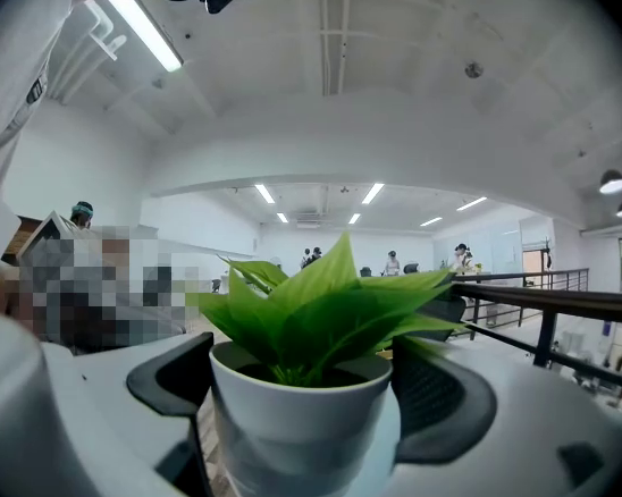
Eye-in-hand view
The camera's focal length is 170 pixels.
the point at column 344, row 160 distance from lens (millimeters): 1898
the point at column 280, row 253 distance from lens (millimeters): 6375
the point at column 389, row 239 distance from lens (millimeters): 6415
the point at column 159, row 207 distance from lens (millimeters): 2286
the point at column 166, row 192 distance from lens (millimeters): 2038
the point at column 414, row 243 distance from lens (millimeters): 6395
